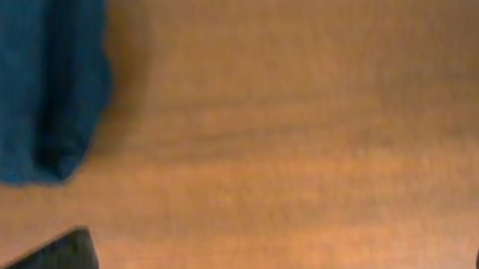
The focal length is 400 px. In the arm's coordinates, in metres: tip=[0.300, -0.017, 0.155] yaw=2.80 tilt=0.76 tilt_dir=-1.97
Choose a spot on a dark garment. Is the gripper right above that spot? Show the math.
Dark garment: pixel (4, 68)
Spot straight below the gripper: (273, 238)
Offset right in the image ≈ -0.155 m
Offset up in the image ≈ 0.088 m
Image right, in the arm's axes = (cos(yaw), sin(yaw)) = (cos(2.80), sin(2.80)) = (-0.942, 0.335)
Image up, in the arm's axes = (-sin(yaw), cos(yaw)) = (-0.335, -0.942)
Move = offset right × image right + offset up × image up = -0.155 × (-0.942, 0.335) + 0.088 × (-0.335, -0.942) = (0.117, -0.135) m
New position = tip + move = (0.300, -0.017) + (0.117, -0.135) = (0.417, -0.152) m
Distance to move = √(0.117² + (-0.135)²) = 0.179 m
Lined up (within 0.02 m)? 0.179 ≥ 0.02, so no
